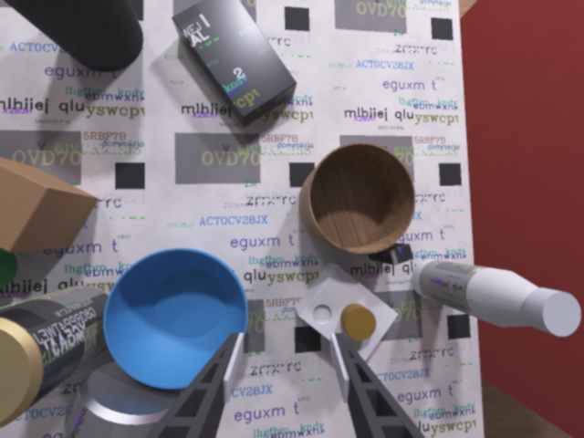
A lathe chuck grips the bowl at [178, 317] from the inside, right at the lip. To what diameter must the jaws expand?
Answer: 11.9 cm.
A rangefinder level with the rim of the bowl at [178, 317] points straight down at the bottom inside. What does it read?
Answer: 5.0 cm.
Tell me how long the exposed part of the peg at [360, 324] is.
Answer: 1.6 cm.
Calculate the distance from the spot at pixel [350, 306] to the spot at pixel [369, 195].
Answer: 12.6 cm.
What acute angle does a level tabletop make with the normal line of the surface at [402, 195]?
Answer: 1°.
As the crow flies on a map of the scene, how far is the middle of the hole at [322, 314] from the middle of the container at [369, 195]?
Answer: 11.9 cm.
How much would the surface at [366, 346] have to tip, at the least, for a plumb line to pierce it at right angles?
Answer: 0°.
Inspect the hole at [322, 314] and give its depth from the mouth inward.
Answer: 0.5 cm.
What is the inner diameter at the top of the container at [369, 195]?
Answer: 10.0 cm.
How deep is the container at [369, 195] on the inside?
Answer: 6.2 cm.
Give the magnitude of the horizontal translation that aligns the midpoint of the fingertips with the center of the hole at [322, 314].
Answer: 5.8 cm.
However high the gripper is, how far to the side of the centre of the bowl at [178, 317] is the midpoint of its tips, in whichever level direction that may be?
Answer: 8.6 cm.
